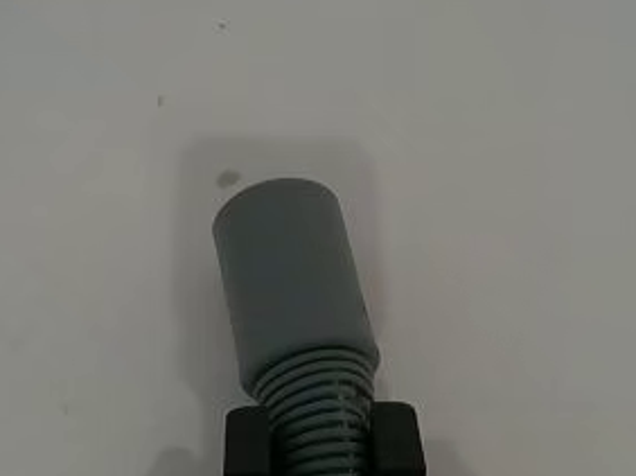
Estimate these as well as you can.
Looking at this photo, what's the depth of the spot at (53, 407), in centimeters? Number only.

17.0

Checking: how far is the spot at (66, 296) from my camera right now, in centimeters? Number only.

18.2

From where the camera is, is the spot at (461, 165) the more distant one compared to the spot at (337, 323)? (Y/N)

Y

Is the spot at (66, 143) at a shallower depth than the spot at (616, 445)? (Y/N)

N

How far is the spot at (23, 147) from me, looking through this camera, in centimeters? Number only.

20.0

